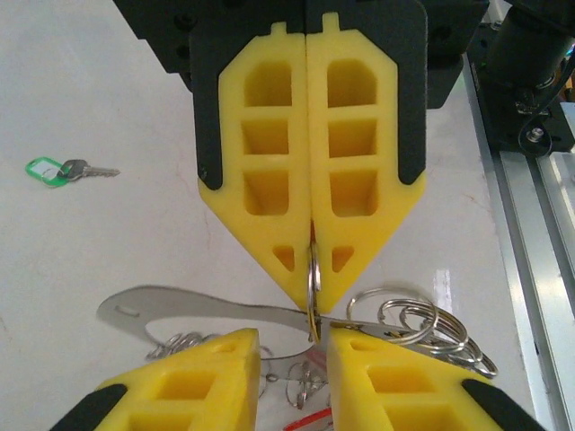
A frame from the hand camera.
<question>please estimate depth for pixel x=267, y=14
Roughly is fine.</question>
<answer>3 in.</answer>
<question>how far away is pixel x=272, y=382 from the camera in this shot
Roughly is fine.</question>
<answer>8 in.</answer>
<question>Compare pixel x=379, y=375 with pixel x=466, y=38: which one is closer to the camera?</question>
<answer>Pixel x=379, y=375.</answer>
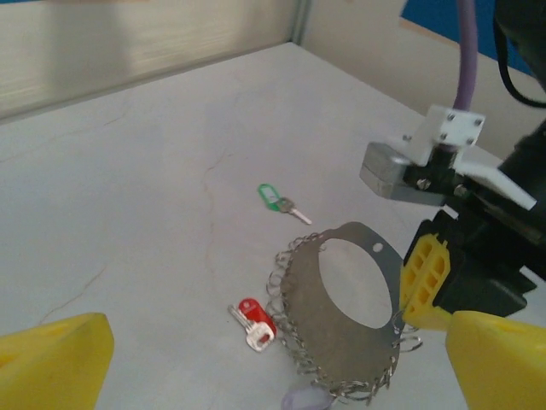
<question>please estimate depth for pixel x=438, y=67
Roughly is fine.</question>
<answer>27 in.</answer>
<question>how far away is pixel x=270, y=79 from the camera in this shot
Roughly is fine.</question>
<answer>26 in.</answer>
<question>Compare the small silver metal key at x=287, y=206 with the glossy red plastic tag at x=252, y=313: which one is closer to the camera?</question>
<answer>The glossy red plastic tag.</answer>
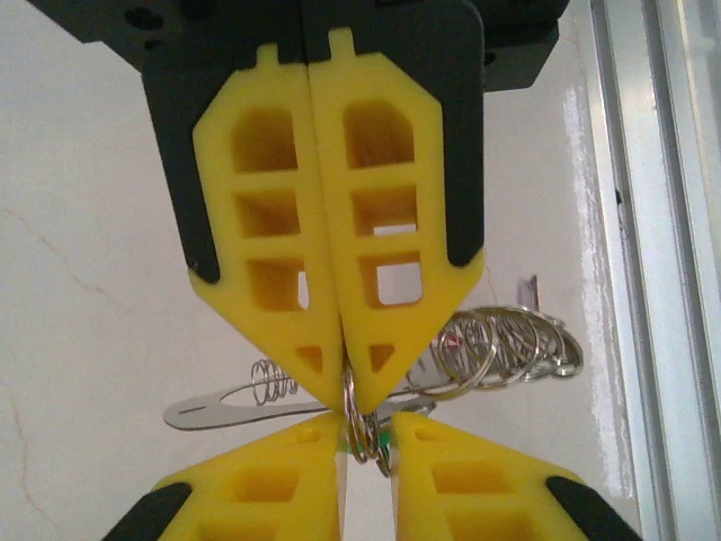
<question>please estimate depth for pixel x=691, y=290
Roughly is fine.</question>
<answer>10 in.</answer>
<question>how far away is pixel x=685, y=189 from the camera in this shot
Roughly is fine.</question>
<answer>10 in.</answer>
<question>Compare pixel x=683, y=274 with pixel x=46, y=484: which one is closer to the camera?</question>
<answer>Pixel x=683, y=274.</answer>
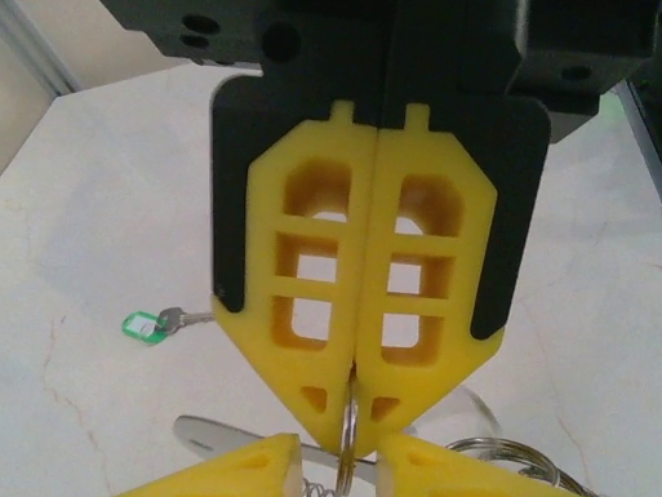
<question>please estimate depth for the key at x=150, y=325
Roughly is fine.</question>
<answer>16 in.</answer>
<question>how far away is pixel x=27, y=375 from the camera in this shot
Roughly is fine.</question>
<answer>16 in.</answer>
<question>Compare pixel x=595, y=476 with pixel x=289, y=470: which one is closer to the camera?</question>
<answer>Pixel x=289, y=470.</answer>
